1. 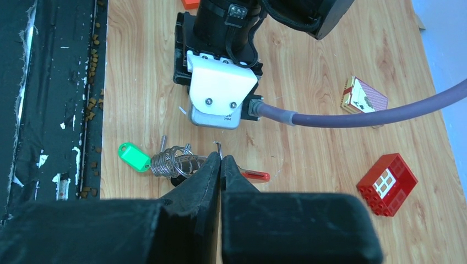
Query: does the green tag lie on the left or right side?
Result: Left
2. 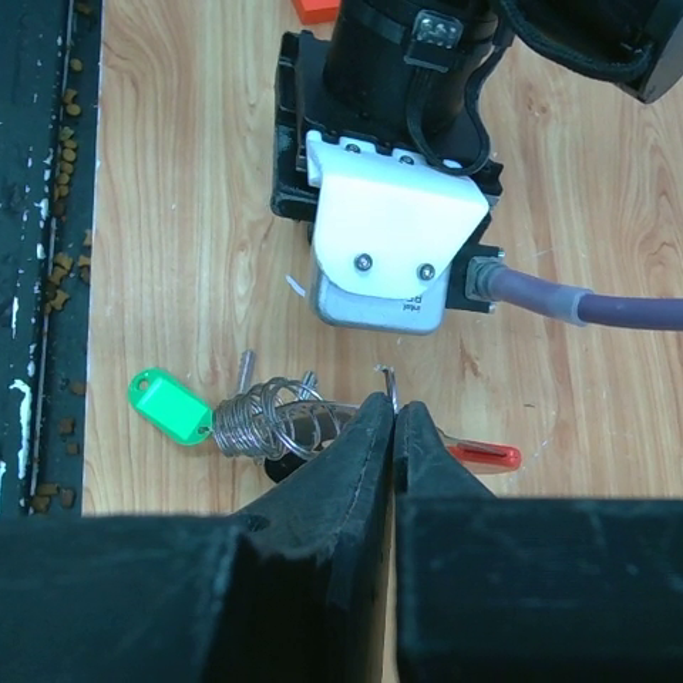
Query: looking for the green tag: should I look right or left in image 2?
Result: Left
